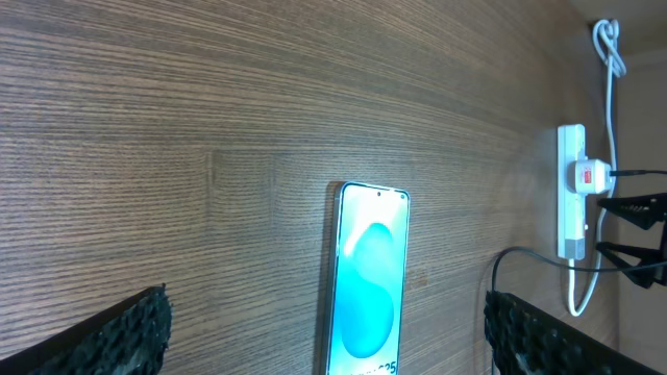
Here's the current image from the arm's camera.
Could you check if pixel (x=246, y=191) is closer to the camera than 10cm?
No.
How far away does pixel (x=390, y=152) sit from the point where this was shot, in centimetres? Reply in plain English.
26.6cm.
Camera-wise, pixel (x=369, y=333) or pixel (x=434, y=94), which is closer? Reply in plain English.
I'd say pixel (x=369, y=333).
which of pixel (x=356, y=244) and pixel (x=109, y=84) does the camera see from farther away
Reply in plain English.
Pixel (x=356, y=244), it's more distant.
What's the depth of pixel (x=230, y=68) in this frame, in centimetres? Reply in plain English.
Depth: 18.3cm.
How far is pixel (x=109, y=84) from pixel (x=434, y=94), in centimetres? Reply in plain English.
Around 24.9cm, point to point.
